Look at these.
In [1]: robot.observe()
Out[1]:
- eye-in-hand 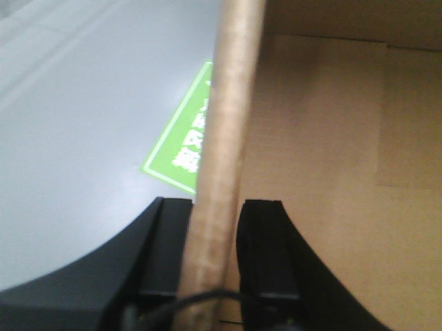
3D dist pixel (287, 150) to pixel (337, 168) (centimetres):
4.6
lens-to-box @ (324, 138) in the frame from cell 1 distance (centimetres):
30.1
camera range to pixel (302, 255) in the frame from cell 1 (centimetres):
8.6
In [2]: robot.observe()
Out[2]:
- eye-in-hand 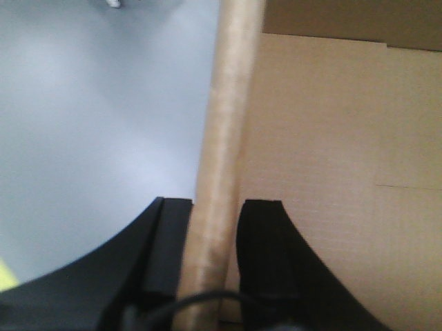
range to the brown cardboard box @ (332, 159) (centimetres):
30.3
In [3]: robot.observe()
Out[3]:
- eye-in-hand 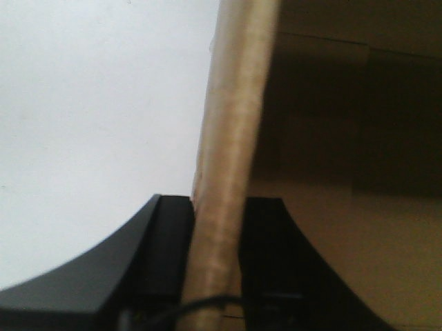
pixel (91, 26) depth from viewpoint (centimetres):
36.9
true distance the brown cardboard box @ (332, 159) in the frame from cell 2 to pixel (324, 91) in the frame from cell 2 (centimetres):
6.3
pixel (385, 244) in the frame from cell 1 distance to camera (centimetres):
28.9
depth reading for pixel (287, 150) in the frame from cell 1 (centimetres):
29.9
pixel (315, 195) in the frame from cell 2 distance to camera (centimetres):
29.5
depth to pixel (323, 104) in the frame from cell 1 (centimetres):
30.8
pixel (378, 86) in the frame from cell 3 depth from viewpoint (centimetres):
34.4
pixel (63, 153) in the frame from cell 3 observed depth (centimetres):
35.7
